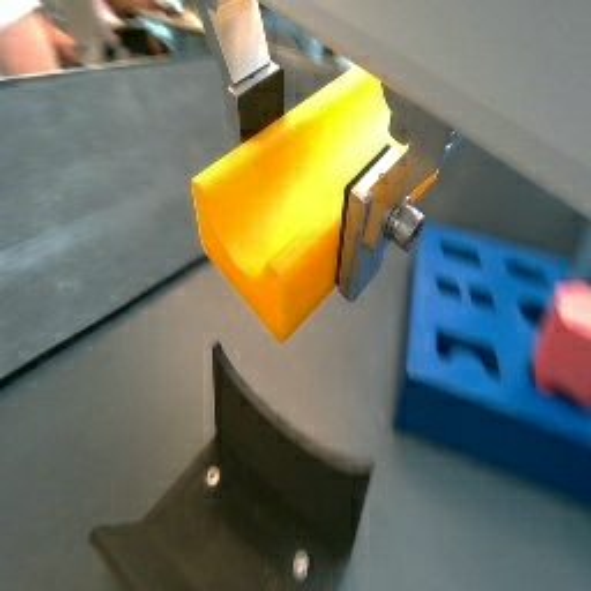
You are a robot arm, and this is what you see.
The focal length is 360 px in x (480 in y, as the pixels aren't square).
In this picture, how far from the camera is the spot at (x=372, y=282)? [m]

It's 0.456 m away.

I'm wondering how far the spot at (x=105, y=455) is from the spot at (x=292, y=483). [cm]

Looks like 14.5 cm.

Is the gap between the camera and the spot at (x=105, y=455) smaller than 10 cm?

no

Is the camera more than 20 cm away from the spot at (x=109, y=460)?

yes

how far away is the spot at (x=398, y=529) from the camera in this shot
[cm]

Looks like 25.3 cm.

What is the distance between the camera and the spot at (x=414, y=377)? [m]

It's 0.283 m away.

